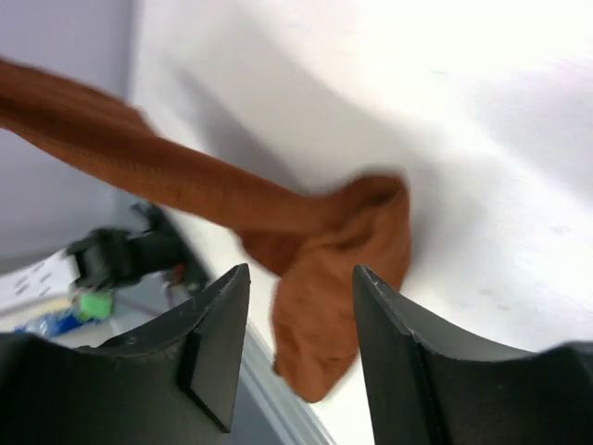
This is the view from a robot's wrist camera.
Prompt: Which is the far one, the point at (524, 121) or the point at (378, 162)?
Response: the point at (378, 162)

Prompt: At what distance from the camera does the point at (170, 420) appear?
Response: 66 millimeters

Prompt: Measure the straight-line distance from the point at (347, 89) to the point at (378, 162).
Response: 68 millimeters

Prompt: Estimate the camera's range to the point at (347, 89).
Response: 308 millimeters

Prompt: how far away is the point at (568, 108) from the point at (524, 121)
Response: 22 millimeters

Prompt: Which is nearer to us in this shot, the point at (27, 158) or the point at (477, 111)?
Response: the point at (477, 111)

Prompt: The point at (568, 108) — depth?
Response: 204 millimeters

